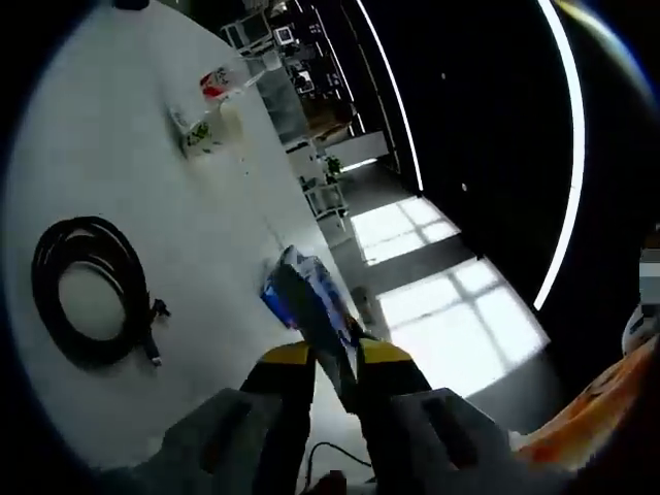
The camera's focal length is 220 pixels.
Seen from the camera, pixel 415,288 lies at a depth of 2.90 meters.
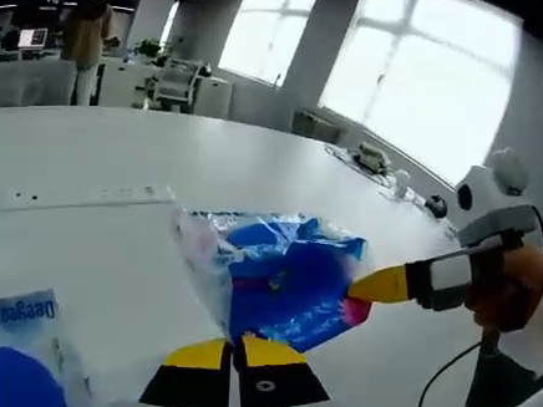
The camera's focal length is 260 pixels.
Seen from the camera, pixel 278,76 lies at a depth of 3.07 meters.
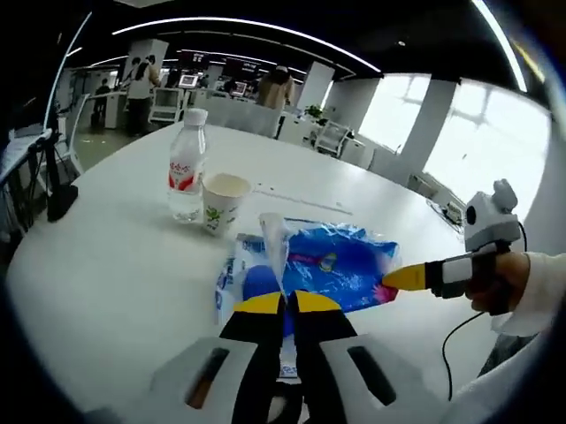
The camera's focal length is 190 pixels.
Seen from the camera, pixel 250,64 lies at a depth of 2.43 meters.
